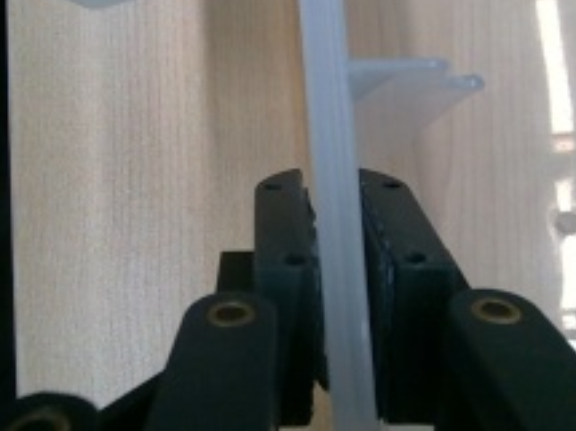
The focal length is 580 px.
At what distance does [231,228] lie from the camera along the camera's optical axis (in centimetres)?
16.5

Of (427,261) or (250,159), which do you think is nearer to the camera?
(427,261)

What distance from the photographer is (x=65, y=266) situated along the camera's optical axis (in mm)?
164

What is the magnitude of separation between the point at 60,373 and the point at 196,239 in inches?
2.09

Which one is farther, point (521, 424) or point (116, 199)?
point (116, 199)

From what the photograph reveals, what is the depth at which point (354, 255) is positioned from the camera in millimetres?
67

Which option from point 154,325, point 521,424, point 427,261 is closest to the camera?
point 521,424

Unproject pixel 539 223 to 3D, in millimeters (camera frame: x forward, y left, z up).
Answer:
(165, -71, -2)

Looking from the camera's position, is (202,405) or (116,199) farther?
(116,199)

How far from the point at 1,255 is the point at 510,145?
17.5cm

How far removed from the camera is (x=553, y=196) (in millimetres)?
166

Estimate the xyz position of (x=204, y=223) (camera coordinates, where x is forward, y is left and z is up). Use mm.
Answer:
(165, 23, -2)

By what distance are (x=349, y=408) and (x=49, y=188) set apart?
12.8 cm

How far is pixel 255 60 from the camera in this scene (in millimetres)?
166

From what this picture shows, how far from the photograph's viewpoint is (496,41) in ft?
0.55

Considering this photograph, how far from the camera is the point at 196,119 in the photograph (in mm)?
165

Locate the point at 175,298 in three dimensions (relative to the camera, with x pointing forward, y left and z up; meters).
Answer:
(0.165, 0.032, -0.023)

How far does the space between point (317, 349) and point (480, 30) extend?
0.13m

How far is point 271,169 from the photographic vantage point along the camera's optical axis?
0.541ft

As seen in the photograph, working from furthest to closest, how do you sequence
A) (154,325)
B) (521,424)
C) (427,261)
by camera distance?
(154,325)
(427,261)
(521,424)

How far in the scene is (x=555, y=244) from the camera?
16.5cm

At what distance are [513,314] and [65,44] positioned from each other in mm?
148
